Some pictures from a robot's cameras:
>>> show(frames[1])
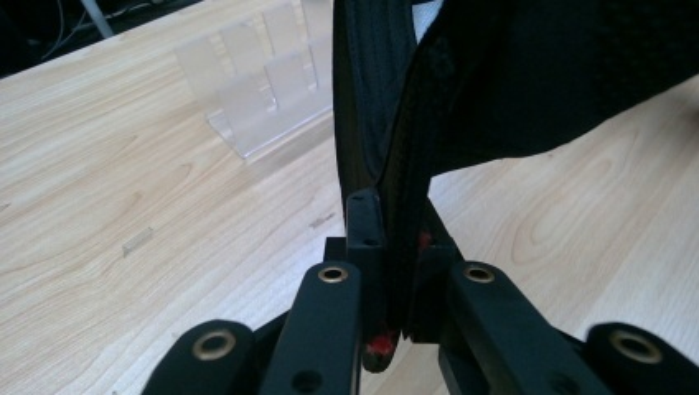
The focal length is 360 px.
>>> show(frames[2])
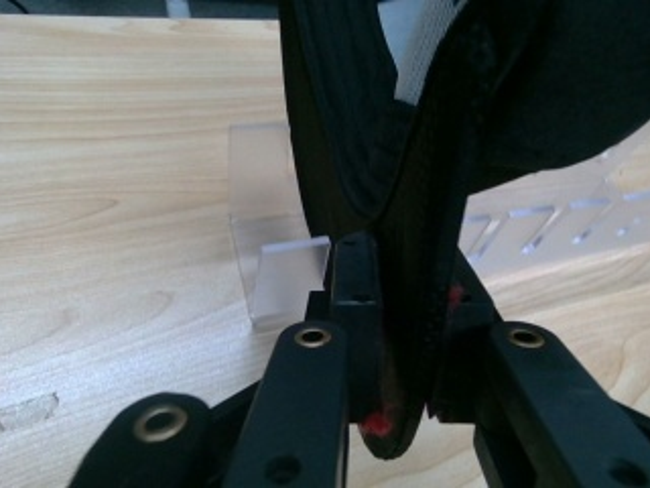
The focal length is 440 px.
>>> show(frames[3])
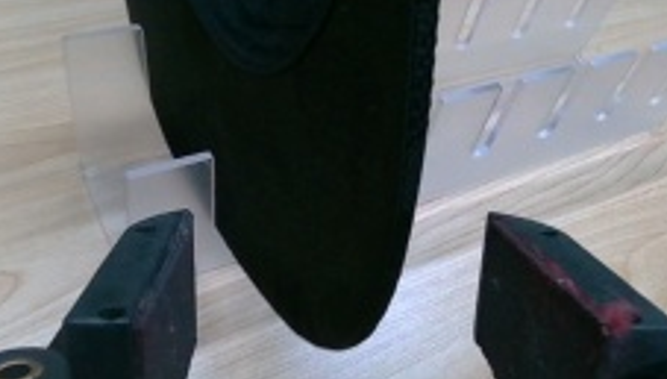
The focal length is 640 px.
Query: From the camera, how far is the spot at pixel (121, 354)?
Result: Approx. 7.0 cm
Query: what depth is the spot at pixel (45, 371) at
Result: Approx. 6.4 cm
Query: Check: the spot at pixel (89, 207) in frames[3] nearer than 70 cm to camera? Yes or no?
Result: Yes
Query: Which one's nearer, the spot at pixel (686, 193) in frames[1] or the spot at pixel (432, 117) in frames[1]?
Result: The spot at pixel (432, 117) in frames[1]
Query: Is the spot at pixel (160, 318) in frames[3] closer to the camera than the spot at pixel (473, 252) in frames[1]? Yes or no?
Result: Yes
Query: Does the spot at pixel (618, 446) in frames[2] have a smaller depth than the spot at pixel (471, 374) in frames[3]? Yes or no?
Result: Yes
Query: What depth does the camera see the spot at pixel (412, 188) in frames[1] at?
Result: Approx. 6.9 cm
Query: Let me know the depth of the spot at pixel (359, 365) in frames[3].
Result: Approx. 28.8 cm
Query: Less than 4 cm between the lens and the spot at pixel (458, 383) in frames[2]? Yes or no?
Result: No
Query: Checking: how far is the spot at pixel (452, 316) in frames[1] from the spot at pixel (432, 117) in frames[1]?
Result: Approx. 4.4 cm
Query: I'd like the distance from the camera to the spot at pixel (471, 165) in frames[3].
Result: Approx. 35.4 cm
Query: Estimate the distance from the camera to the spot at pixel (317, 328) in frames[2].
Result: Approx. 7.5 cm
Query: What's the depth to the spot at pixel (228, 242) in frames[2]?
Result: Approx. 32.6 cm
